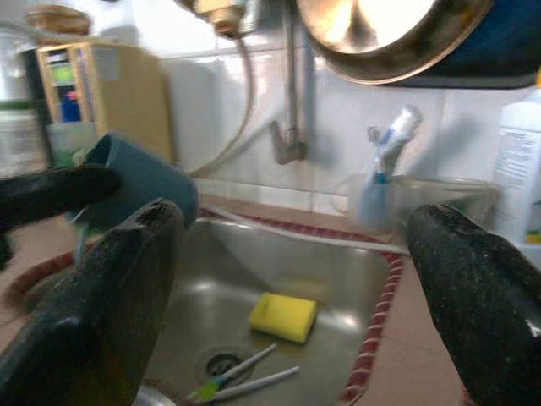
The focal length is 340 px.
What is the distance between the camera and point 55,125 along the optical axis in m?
0.491

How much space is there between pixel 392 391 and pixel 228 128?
52.1 cm

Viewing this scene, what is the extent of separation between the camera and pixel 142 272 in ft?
0.231

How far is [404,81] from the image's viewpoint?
1.537ft

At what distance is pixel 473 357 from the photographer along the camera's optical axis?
0.226 ft

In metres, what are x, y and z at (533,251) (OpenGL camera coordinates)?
(0.296, -0.060, -0.379)

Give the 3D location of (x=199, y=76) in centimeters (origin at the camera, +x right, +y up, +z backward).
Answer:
(-13.7, 23.6, -65.7)

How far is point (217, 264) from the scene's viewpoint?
632 millimetres

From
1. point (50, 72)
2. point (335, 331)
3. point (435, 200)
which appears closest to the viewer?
point (435, 200)

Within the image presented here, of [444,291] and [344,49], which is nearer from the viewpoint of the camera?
[444,291]

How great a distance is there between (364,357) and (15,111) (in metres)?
0.819

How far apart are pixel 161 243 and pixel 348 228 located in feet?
1.571

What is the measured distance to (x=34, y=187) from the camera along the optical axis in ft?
0.663

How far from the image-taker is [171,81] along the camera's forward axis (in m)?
0.695

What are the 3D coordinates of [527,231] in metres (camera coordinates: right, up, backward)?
(0.285, -0.036, -0.373)

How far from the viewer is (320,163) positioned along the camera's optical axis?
585 mm

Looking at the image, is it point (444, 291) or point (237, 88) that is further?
point (237, 88)

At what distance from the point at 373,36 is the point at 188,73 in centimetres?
38.6

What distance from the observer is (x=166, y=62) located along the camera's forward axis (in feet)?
2.259

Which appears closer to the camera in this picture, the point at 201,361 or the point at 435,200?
the point at 435,200

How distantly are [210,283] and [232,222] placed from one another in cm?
13.2

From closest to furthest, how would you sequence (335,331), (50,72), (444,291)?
(444,291)
(335,331)
(50,72)

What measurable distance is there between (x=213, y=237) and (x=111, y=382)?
569 millimetres
